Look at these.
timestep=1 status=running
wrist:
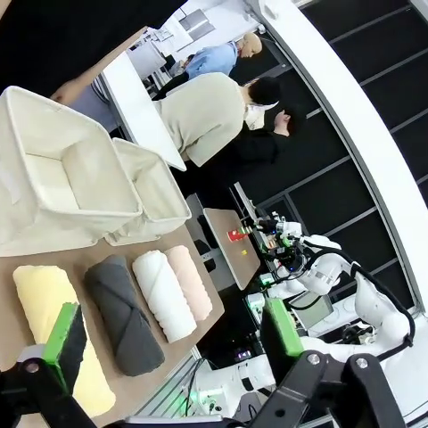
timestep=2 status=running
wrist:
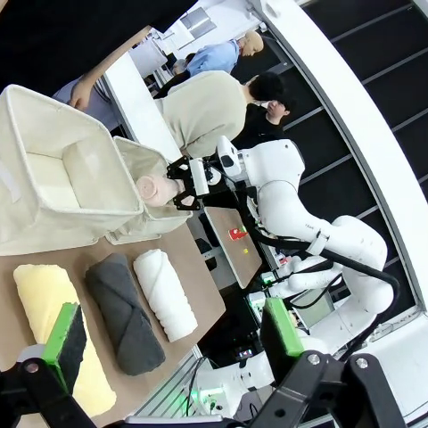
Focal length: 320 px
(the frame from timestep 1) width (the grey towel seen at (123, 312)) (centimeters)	6.8
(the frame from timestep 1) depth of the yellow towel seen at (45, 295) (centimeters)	39.8
